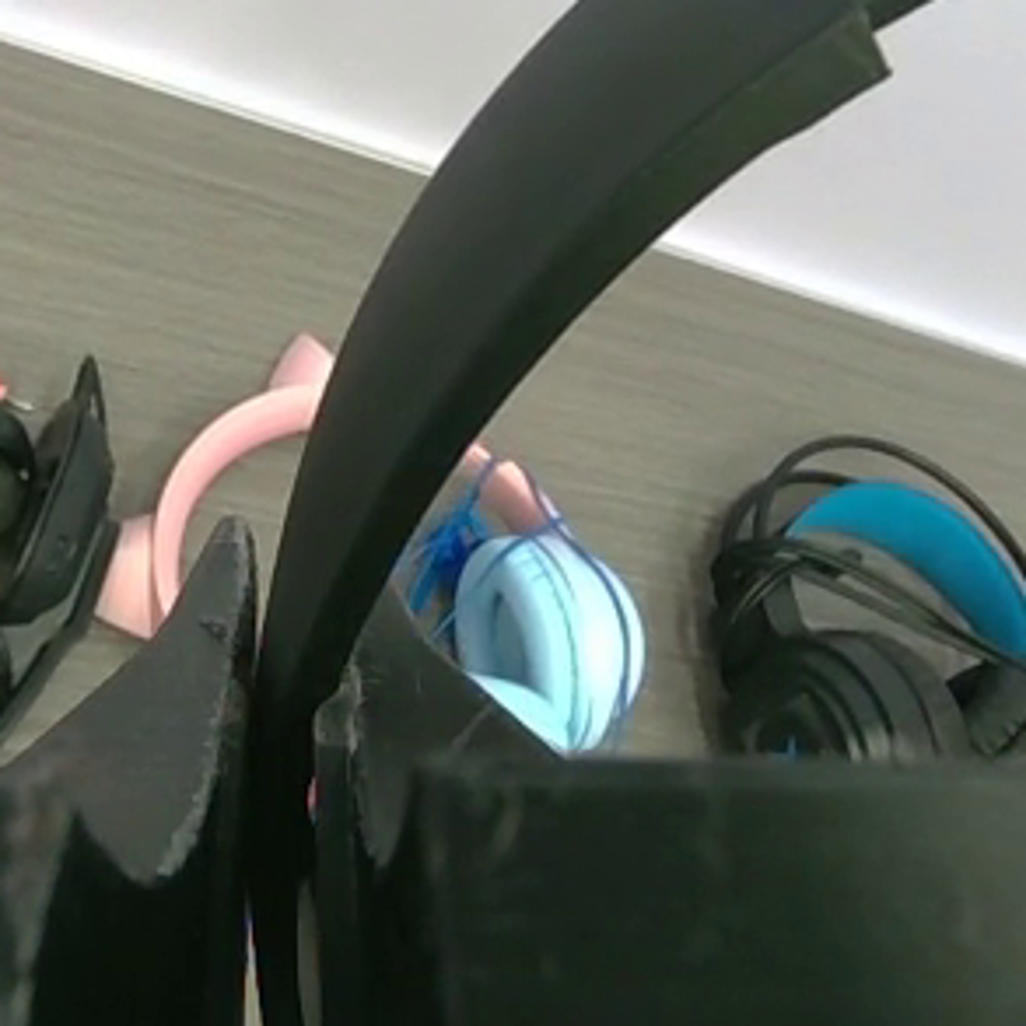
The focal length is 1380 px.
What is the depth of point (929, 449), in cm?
77.1
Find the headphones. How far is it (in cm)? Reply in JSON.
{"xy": [880, 544], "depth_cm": 68.7}
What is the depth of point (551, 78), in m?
0.09
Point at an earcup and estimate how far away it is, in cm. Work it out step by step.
Location: (828, 691)
Endpoints: (730, 695), (950, 695)
Span in the image = 950 − 730 = 220 px
Real span ≈ 9.0 cm
Distance from the camera = focal length × real span / span in the image = 1380 × 9.0 / 220 = 56.5 cm
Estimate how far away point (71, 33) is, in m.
0.66
